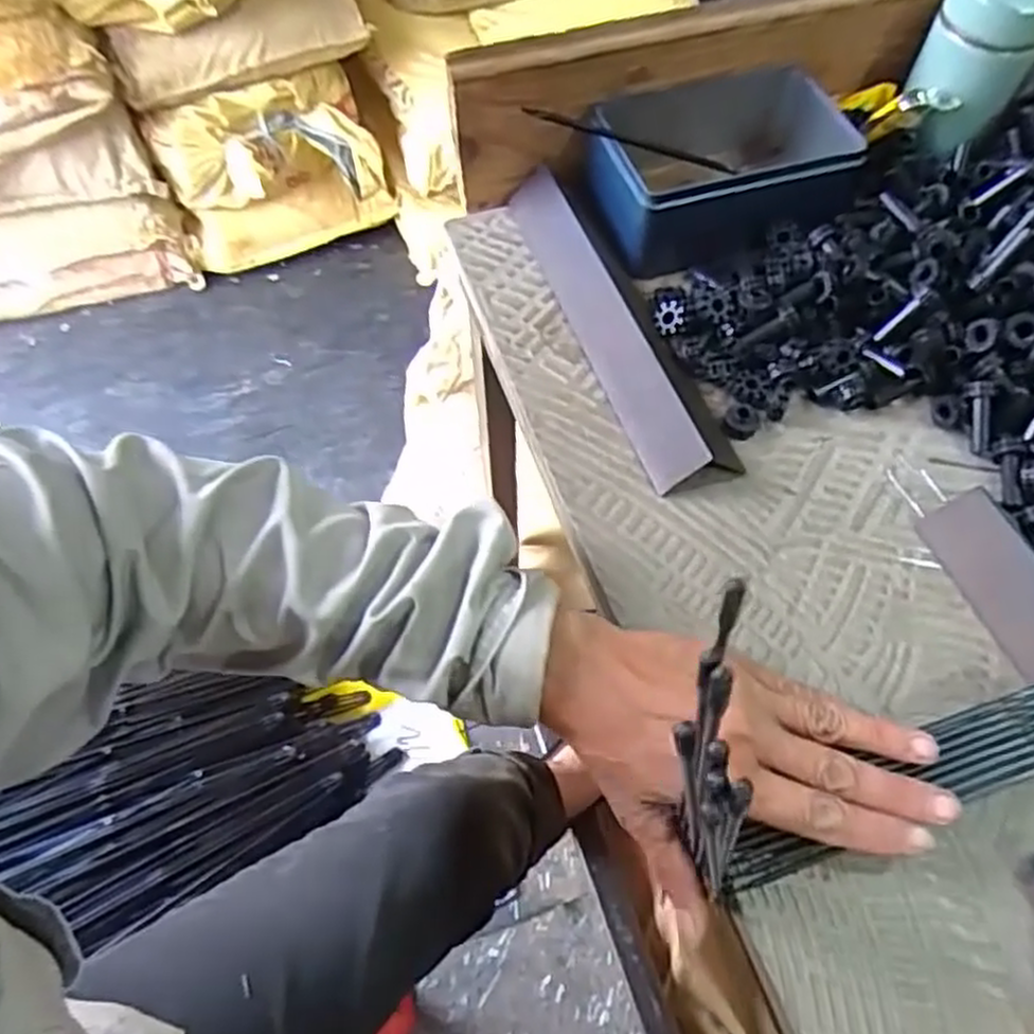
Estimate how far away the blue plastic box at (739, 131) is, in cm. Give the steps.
Edge pixels: (594, 202), (852, 124)
Real size ≈ 16.6 cm
Size in the image = sqrt((852 - 594)^2 + (202 - 124)^2) = 270 px
Focal length ≈ 810 px
Distance = focal length * real size / size in the image = 810 * 16.6 / 270 = 49.8 cm
